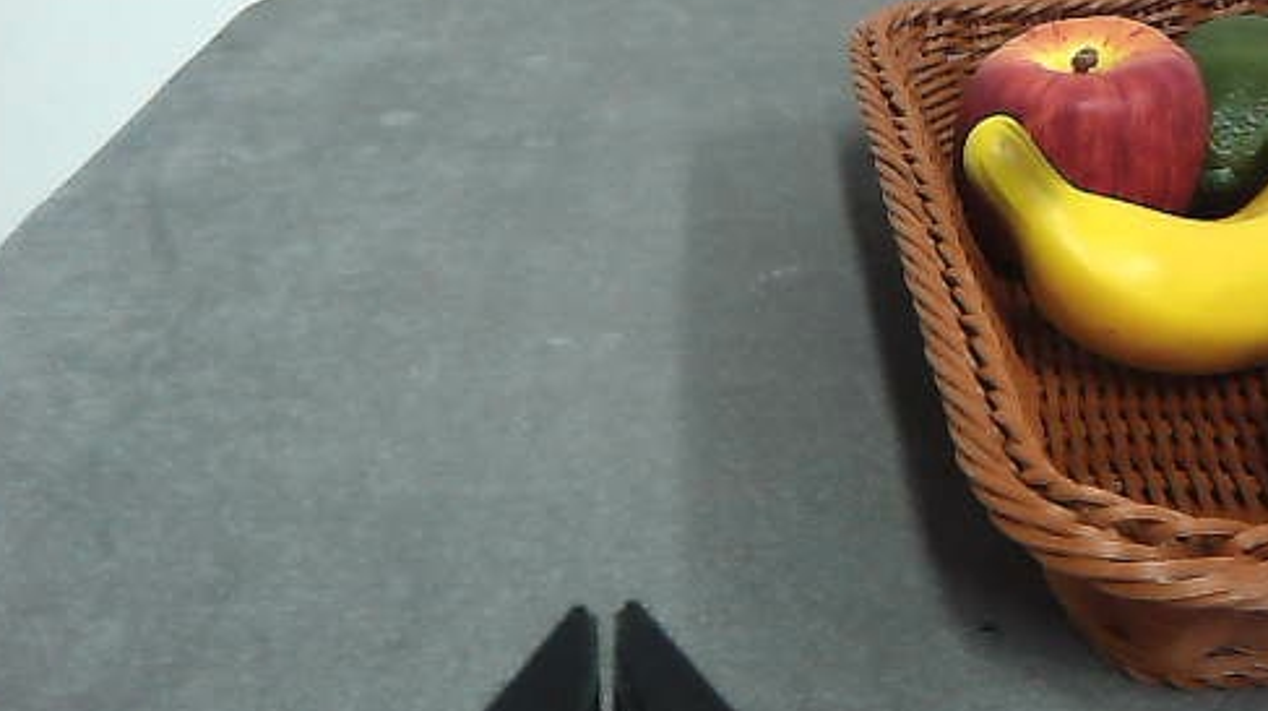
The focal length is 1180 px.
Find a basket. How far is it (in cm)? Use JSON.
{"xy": [1146, 574], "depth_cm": 20.1}
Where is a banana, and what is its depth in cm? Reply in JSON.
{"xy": [1157, 290], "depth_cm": 28.4}
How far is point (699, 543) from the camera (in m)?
0.296
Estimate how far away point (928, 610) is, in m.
0.272
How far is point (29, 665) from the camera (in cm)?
27.8
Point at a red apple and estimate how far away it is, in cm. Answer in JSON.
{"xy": [1105, 92], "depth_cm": 32.1}
